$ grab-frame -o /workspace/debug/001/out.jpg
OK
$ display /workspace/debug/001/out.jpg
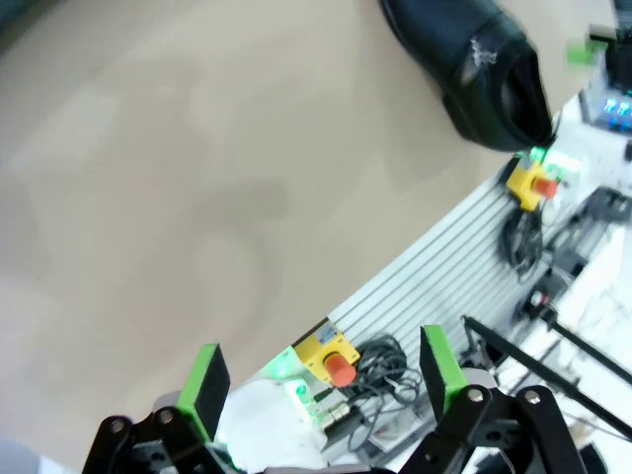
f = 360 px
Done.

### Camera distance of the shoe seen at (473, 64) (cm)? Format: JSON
{"answer_cm": 25.8}

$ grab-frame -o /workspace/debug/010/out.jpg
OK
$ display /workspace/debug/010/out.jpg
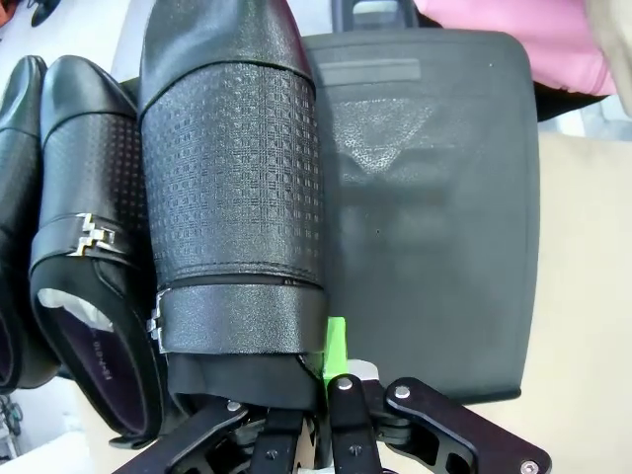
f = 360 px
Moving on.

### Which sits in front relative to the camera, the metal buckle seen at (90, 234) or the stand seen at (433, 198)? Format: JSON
{"answer": "metal buckle"}

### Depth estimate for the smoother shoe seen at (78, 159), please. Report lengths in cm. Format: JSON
{"answer_cm": 17.7}

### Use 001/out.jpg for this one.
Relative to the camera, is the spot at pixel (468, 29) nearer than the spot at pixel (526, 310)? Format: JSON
{"answer": true}

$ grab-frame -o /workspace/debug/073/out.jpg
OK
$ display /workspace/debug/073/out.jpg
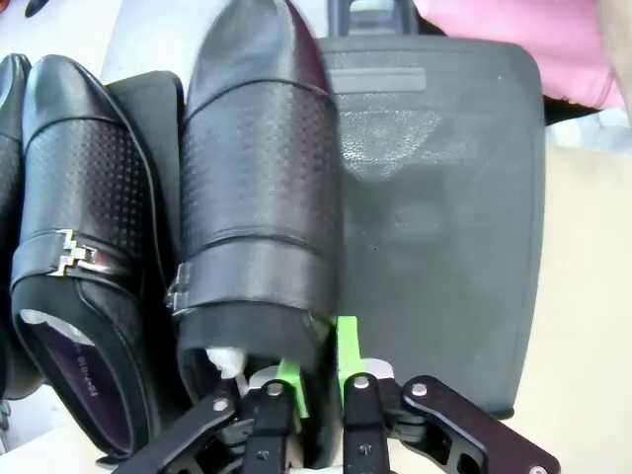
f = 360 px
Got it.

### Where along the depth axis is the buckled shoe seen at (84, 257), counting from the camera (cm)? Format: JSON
{"answer_cm": 14.7}

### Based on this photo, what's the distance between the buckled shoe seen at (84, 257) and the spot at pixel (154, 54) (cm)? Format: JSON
{"answer_cm": 166.5}

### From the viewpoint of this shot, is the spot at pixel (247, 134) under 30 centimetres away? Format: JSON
{"answer": true}

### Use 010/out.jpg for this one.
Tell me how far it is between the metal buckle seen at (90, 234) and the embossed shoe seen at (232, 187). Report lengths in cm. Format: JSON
{"answer_cm": 10.5}

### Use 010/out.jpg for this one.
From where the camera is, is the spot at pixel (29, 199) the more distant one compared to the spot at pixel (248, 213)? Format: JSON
{"answer": true}

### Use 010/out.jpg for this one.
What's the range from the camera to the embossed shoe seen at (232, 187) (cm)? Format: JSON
{"answer_cm": 10.8}

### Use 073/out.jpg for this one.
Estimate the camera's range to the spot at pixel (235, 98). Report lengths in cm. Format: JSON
{"answer_cm": 15.5}

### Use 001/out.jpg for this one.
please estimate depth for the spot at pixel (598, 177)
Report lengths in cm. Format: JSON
{"answer_cm": 54.9}

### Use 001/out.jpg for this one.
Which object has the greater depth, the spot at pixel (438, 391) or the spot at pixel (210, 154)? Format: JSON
{"answer": "spot at pixel (210, 154)"}

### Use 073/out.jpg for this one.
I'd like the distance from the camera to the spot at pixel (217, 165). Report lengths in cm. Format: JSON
{"answer_cm": 15.1}

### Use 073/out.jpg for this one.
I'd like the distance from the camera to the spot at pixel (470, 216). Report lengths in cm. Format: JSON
{"answer_cm": 19.4}

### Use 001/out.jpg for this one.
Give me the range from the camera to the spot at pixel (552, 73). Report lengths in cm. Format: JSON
{"answer_cm": 39.7}

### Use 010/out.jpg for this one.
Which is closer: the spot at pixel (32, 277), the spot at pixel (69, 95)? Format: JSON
{"answer": "spot at pixel (32, 277)"}

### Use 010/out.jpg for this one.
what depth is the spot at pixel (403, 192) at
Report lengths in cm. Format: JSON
{"answer_cm": 20.9}

